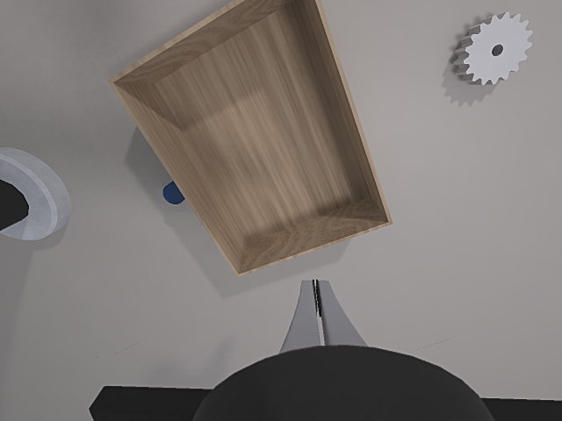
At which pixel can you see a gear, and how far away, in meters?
(501, 44), 0.172 meters

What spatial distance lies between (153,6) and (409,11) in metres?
0.18

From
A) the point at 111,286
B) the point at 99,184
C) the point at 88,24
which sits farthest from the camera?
the point at 111,286

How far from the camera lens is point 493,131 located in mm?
207

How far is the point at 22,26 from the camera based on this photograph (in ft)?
0.64

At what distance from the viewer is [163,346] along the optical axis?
345 mm

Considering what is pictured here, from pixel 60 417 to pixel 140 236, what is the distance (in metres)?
0.43

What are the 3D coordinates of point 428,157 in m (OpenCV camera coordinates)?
(0.125, -0.045, 0.219)

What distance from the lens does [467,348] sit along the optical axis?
31.3cm

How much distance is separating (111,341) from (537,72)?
524mm

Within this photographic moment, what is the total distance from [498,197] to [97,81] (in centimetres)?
35.5

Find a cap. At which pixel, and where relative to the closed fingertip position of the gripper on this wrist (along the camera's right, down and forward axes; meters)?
[173,194], offset (-0.103, -0.045, 0.104)

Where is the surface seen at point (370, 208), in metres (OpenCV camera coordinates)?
(0.075, -0.002, 0.216)

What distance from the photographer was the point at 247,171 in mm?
230

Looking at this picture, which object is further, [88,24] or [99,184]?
[99,184]

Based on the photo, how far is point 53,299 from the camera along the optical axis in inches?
12.57

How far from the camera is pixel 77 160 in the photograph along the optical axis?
0.784 feet

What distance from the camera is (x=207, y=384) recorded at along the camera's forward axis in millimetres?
376

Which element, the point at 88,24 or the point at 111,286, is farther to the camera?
the point at 111,286

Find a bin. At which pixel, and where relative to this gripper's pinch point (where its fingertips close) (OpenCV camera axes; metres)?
(259, 132), offset (-0.032, -0.097, 0.106)
